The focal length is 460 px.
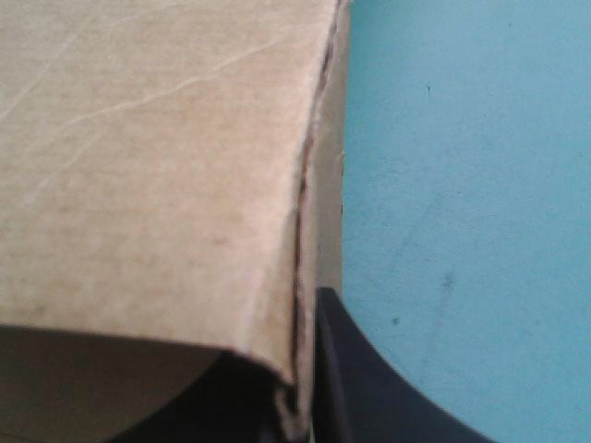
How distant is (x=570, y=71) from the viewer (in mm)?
320

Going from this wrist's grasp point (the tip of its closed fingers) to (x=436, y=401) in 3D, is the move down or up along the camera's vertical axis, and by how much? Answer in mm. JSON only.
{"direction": "down", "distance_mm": 69}

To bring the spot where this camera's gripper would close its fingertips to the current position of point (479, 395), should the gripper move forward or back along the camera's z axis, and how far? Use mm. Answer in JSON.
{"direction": "forward", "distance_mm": 106}

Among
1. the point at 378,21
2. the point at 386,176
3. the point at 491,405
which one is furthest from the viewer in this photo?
the point at 378,21

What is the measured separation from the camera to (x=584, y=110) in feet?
1.00

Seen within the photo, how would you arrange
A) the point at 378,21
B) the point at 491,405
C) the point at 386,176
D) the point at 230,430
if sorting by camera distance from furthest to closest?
the point at 378,21 > the point at 386,176 > the point at 491,405 > the point at 230,430

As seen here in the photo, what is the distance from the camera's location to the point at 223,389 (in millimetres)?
73

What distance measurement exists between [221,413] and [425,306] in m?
0.21

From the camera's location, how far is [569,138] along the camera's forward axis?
29.5cm

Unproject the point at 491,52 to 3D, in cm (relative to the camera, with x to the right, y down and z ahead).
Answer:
(14.5, -10.9, 33.8)

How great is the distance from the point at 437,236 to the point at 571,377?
95 mm

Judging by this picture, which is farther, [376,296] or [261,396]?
[376,296]

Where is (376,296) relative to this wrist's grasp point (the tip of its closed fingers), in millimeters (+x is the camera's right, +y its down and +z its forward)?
(45, 23, 137)

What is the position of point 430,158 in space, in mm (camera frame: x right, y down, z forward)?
(89, -27, 299)

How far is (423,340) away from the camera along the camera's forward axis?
24.5cm

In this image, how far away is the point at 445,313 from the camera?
0.25 metres

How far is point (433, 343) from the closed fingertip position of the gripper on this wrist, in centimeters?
14.8

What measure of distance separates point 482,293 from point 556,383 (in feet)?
0.18

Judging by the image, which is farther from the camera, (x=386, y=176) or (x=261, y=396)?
(x=386, y=176)

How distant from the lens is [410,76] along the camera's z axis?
33.6cm

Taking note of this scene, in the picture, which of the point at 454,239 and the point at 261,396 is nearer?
the point at 261,396

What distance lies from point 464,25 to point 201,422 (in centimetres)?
36.4

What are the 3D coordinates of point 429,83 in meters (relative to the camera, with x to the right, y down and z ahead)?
(0.097, -0.084, 0.330)

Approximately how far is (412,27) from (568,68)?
11.5 centimetres

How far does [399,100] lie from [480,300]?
149 mm

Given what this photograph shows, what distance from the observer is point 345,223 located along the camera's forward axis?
28.3 centimetres

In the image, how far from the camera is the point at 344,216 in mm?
286
